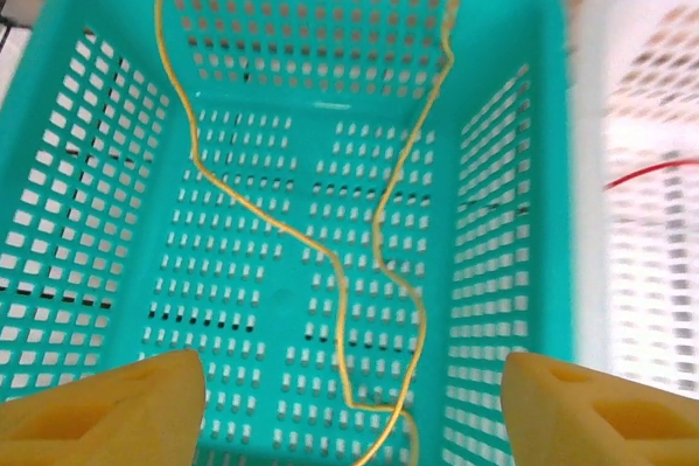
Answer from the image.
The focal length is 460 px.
Question: If the hand sits mid-frame, which side of it, left or right, has more room to spare because of the white basket @ (648, 22)?
Answer: left

Question: To blur out the part of the teal basket @ (117, 258) for privacy, which half of the image can stay sharp, left or right?
Answer: right

Question: Would the white basket @ (648, 22) have to move rightward in the picture to reach its centre?
Answer: no

